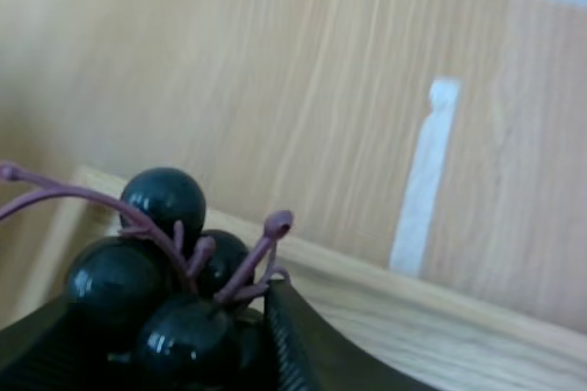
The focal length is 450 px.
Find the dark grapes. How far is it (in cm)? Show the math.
Position in the image: (167, 198)
Edge pixels: (137, 174), (204, 224)
Size in the image = sqrt((204 - 137)^2 + (224 - 174)^2) = 84 px
Physical size: about 2.1 cm
Depth = focal length * physical size / size in the image = 450 * 2.1 / 84 = 11.2 cm
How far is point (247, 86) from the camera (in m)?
0.203
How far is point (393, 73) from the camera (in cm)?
20.1
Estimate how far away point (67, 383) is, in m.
0.091
